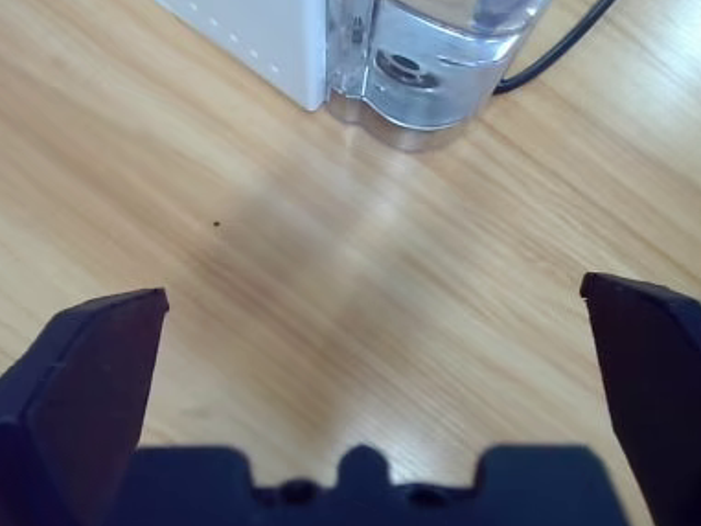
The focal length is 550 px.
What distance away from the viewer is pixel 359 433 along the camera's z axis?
0.841 ft

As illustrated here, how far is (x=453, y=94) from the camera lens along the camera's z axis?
239mm

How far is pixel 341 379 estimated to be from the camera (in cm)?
26.1

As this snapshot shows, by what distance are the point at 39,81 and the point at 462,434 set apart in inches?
10.71

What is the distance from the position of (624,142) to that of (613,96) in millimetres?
26

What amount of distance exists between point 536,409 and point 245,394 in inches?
5.61

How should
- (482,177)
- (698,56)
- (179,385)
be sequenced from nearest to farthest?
(179,385) < (482,177) < (698,56)

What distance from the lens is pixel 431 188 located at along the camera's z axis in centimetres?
28.4

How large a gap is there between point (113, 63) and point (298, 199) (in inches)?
4.55

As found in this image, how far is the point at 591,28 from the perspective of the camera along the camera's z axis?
30.5 cm

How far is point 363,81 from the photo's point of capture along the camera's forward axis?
9.89 inches

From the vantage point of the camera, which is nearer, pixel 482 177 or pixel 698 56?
pixel 482 177

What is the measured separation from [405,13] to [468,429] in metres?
0.18

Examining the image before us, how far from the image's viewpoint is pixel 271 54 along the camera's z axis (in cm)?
25.7

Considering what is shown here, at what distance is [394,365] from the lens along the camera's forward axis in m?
0.26

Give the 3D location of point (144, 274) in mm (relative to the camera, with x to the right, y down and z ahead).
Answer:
(-99, 6, 266)

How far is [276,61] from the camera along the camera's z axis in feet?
0.85

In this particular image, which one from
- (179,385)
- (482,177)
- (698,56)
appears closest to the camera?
(179,385)

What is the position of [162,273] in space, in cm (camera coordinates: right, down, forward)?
(-9.1, 0.5, 26.7)

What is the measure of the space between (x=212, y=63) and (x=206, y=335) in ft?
0.46

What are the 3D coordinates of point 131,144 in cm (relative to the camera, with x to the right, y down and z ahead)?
(-10.8, -5.8, 27.9)

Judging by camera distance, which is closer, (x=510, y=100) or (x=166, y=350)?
(x=166, y=350)
